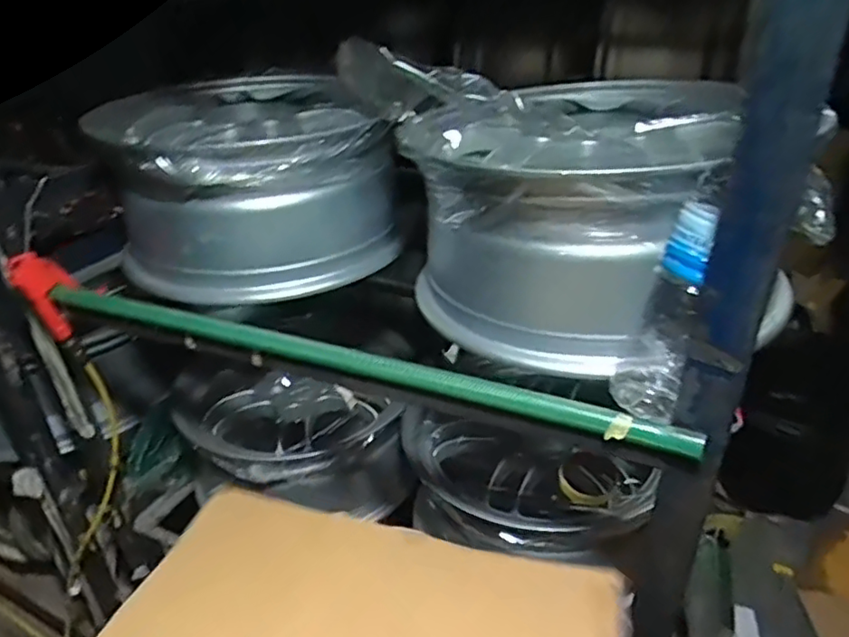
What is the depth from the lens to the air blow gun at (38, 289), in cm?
83.7
